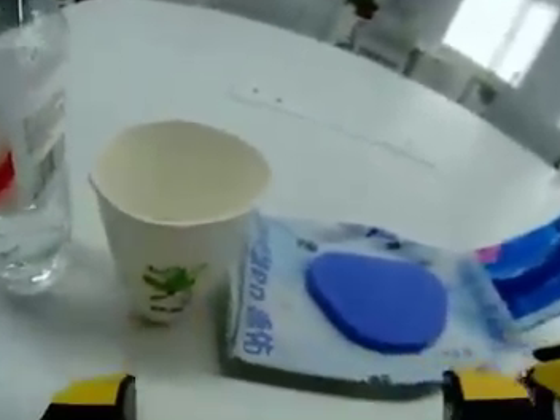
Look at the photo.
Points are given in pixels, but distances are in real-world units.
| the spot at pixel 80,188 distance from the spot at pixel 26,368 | 130 millimeters |
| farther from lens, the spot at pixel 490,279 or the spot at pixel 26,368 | the spot at pixel 490,279 |
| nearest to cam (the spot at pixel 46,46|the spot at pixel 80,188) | the spot at pixel 46,46 |
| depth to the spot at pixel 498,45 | 2654 millimeters |
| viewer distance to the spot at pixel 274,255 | 203 millimeters |
